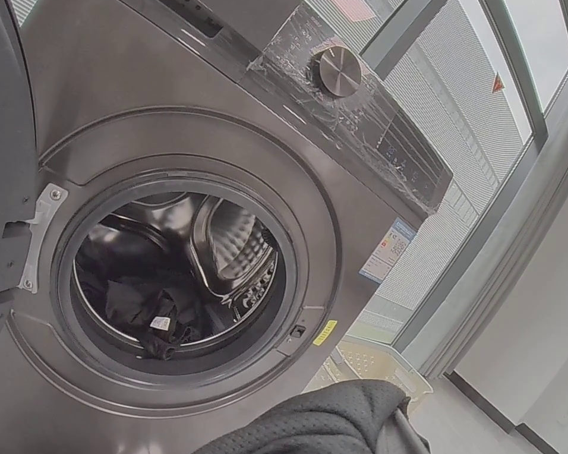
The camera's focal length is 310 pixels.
So how far away from us is point [521, 391] in this picture?
Options: 729.2 cm | 352.2 cm | 82.2 cm | 170.1 cm
Answer:
170.1 cm
Looking at this photo, what's the depth of point [281, 125]?
Options: 34.5 cm | 24.6 cm | 17.5 cm
Answer:
34.5 cm
Please report the distance between the lens and point [177, 315].
Options: 92.7 cm | 163.7 cm | 52.5 cm
Answer:
52.5 cm
Please identify which of point [565, 337] and point [286, 270] is nearest the camera.
Options: point [565, 337] | point [286, 270]
Answer:
point [286, 270]
